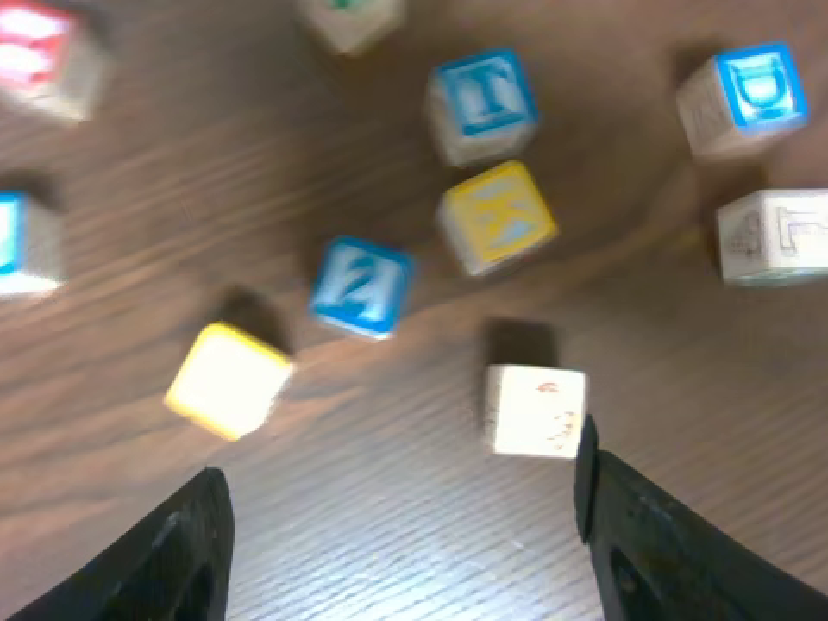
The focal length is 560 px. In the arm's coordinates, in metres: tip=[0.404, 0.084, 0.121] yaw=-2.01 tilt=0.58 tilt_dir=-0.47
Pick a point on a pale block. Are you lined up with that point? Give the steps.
Pale block: pixel (782, 247)
Where the gripper would land: (390, 446)
Offset right in the picture ≈ 0.146 m
Offset up in the picture ≈ 0.074 m
Picture right, in the arm's axes = (cos(yaw), sin(yaw)) = (cos(-2.01), sin(-2.01)) = (-0.425, -0.905)
Picture up, in the arm's axes = (-sin(yaw), cos(yaw)) = (0.905, -0.425)
Move = offset right · picture right + offset up · picture up = 0.146 · (-0.425, -0.905) + 0.074 · (0.905, -0.425) = (0.005, -0.164) m
Target = tip + move = (0.404, 0.084) + (0.005, -0.164) = (0.409, -0.080) m
Length of the move = √(0.005² + (-0.164)²) = 0.164 m
Lined up (within 0.02 m)? 0.164 ≥ 0.02, so no
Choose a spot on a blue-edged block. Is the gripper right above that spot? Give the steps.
Blue-edged block: pixel (363, 283)
Where the gripper would land: (390, 446)
Offset right in the picture ≈ -0.010 m
Offset up in the picture ≈ 0.058 m
Picture right, in the arm's axes = (cos(yaw), sin(yaw)) = (cos(-2.01), sin(-2.01)) = (-0.425, -0.905)
Picture up, in the arm's axes = (-sin(yaw), cos(yaw)) = (0.905, -0.425)
Move = offset right · picture right + offset up · picture up = -0.010 · (-0.425, -0.905) + 0.058 · (0.905, -0.425) = (0.057, -0.016) m
Target = tip + move = (0.404, 0.084) + (0.057, -0.016) = (0.461, 0.068) m
Length of the move = √(0.057² + (-0.016)²) = 0.059 m
Lined up (within 0.02 m)? 0.059 ≥ 0.02, so no
